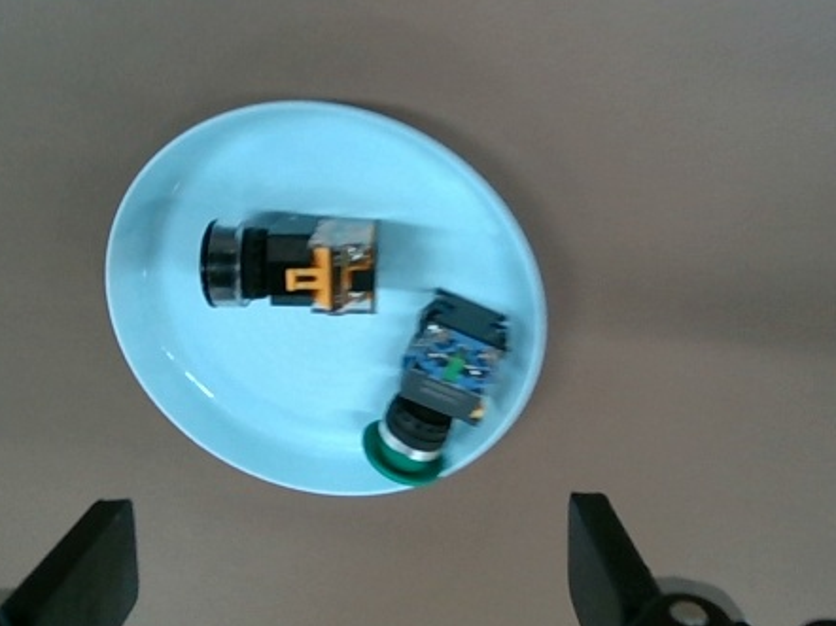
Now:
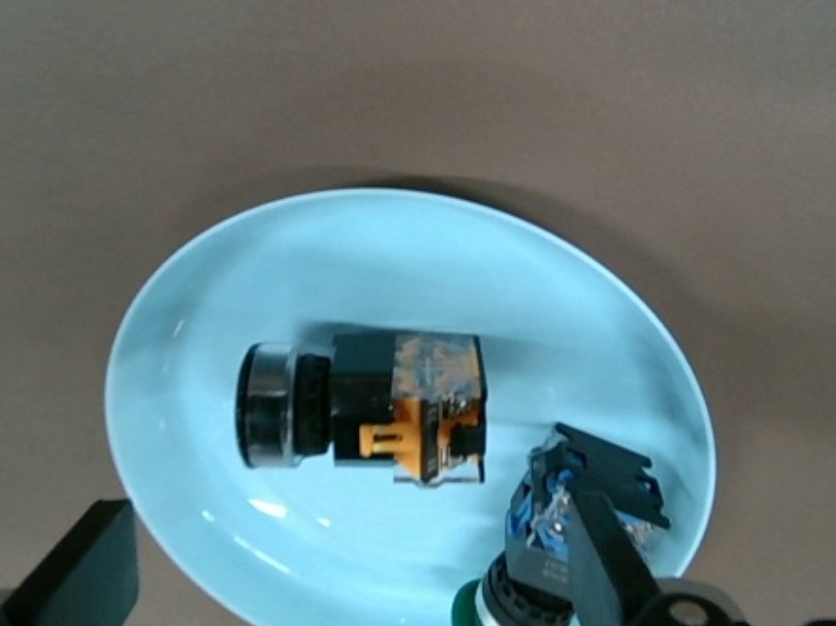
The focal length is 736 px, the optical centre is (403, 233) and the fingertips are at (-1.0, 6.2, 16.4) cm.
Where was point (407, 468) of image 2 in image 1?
[321, 302]
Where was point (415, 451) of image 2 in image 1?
[325, 288]
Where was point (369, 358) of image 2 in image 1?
[296, 228]
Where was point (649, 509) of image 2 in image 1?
[497, 341]
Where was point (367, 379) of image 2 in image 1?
[293, 236]
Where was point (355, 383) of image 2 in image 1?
[284, 238]
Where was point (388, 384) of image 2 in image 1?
[307, 239]
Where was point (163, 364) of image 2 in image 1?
[147, 248]
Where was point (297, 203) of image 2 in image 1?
[253, 112]
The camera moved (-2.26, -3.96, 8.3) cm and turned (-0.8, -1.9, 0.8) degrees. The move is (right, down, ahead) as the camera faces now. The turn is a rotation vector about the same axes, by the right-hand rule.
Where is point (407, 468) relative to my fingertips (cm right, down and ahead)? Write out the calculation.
Match in image 1: (321, 302)
Lens distortion: small
Corrected for the turn = (321, 302) rotated by (0.8, 1.9, -0.8) degrees = (347, 292)
Parallax in y = 292 − 468 = -176 px
Pixels from centre = 292 − 233 = 59 px
Depth = (focal length × move down − pixels from centre × move ahead) ÷ parallax = (736 × (-3.96) − 59 × 8.3) ÷ (-176) = (-2914.56 − 489.7) ÷ (-176) = -3404.26 ÷ (-176) = 19.3 cm
Right of the camera = (x − centre x) × depth ÷ focal length = (407 − 403) × 19.3 ÷ 736 = 0.1 cm
Down from the camera = (y − centre y) × depth ÷ focal length = (468 − 233) × 19.3 ÷ 736 = 6.2 cm
Offset = (right, down, depth) − fingertips = (0.1, 6.2, 19.3) − (-1.0, 6.2, 16.4) = (1.1, 0.0, 2.9) cm
Between the fingers? no
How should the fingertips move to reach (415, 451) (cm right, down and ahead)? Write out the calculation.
Match in image 1: (325, 288)
Lens distortion: small
Corrected for the turn = (325, 288) rotated by (0.8, 1.9, -0.8) degrees = (350, 278)
Parallax in y = 278 − 451 = -173 px
Pixels from centre = 278 − 233 = 45 px
Depth = (focal length × move down − pixels from centre × move ahead) ÷ parallax = (736 × (-3.96) − 45 × 8.3) ÷ (-173) = (-2914.56 − 373.5) ÷ (-173) = -3288.06 ÷ (-173) = 19.0 cm
Right of the camera = (x − centre x) × depth ÷ focal length = (415 − 403) × 19.0 ÷ 736 = 0.3 cm
Down from the camera = (y − centre y) × depth ÷ focal length = (451 − 233) × 19.0 ÷ 736 = 5.6 cm
Offset = (right, down, depth) − fingertips = (0.3, 5.6, 19.0) − (-1.0, 6.2, 16.4) = (1.3, -0.6, 2.6) cm
Between the fingers? no
